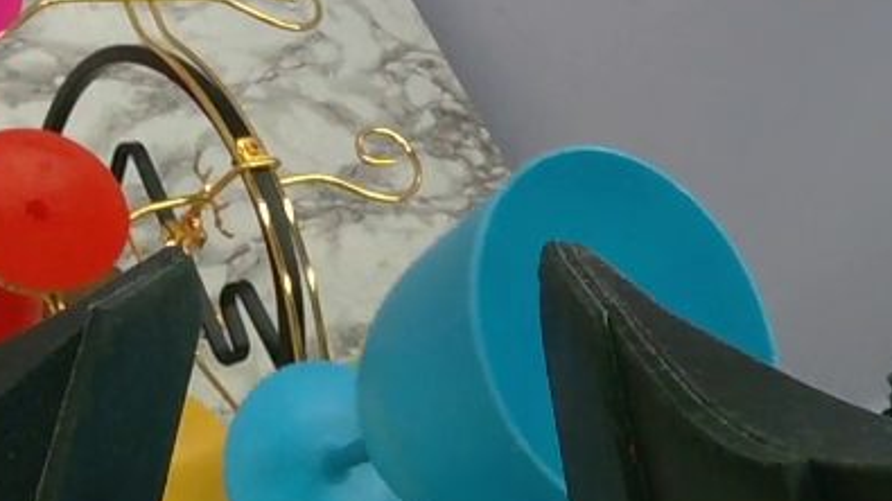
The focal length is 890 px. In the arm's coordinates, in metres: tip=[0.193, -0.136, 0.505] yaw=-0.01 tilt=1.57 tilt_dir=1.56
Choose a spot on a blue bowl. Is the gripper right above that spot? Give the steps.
Blue bowl: pixel (455, 402)
Going straight down, the gripper lands: below the picture
Offset right in the picture ≈ 0.040 m
Offset up in the picture ≈ -0.006 m, after correcting for the viewing angle (in raw pixels, the point is above the landing spot)
Picture right, in the arm's axes = (cos(yaw), sin(yaw)) = (cos(-0.01), sin(-0.01)) = (1.000, -0.010)
Picture up, in the arm's axes = (-sin(yaw), cos(yaw)) = (0.010, 1.000)
Move = offset right × picture right + offset up × picture up = 0.040 × (1.000, -0.010) + (-0.006) × (0.010, 1.000) = (0.040, -0.006) m
Target = tip + move = (0.193, -0.136) + (0.040, -0.006) = (0.233, -0.142) m
Distance to move = √(0.040² + (-0.006)²) = 0.040 m
Lined up (within 0.02 m)? 0.040 ≥ 0.02, so no
